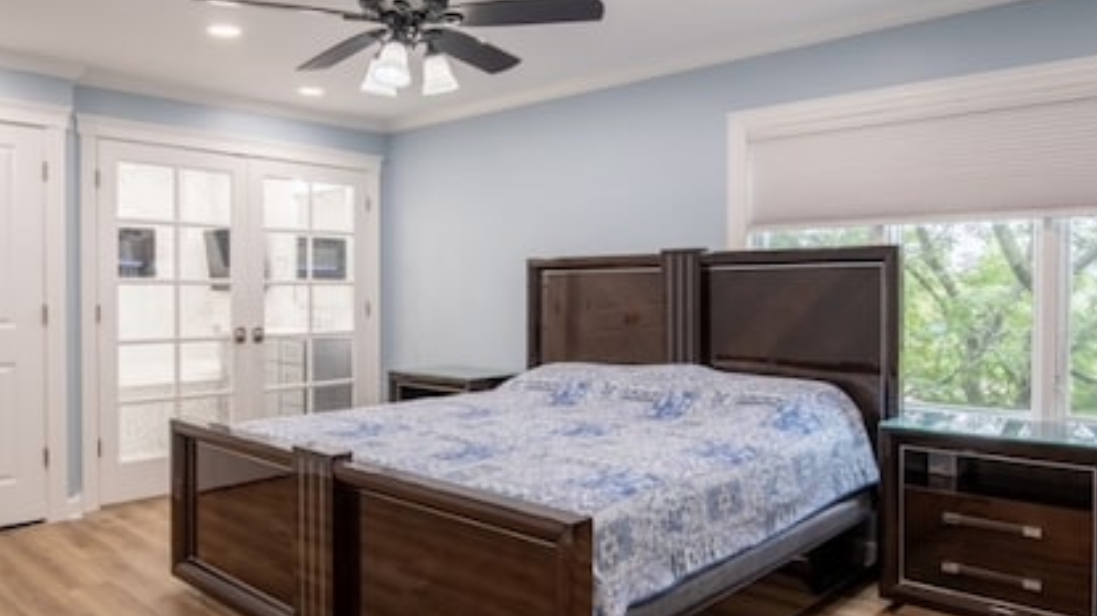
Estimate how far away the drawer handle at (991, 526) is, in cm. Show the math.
Opposite edges: (941, 517), (1042, 534)
Actual size: about 37.3 cm
Size in pixels = sqrt((1042 - 941)^2 + (534 - 517)^2) = 102 px
Focal length: about 830 px
Distance from the camera = focal length * actual size / size in pixels = 830 * 37.3 / 102 = 303.5 cm
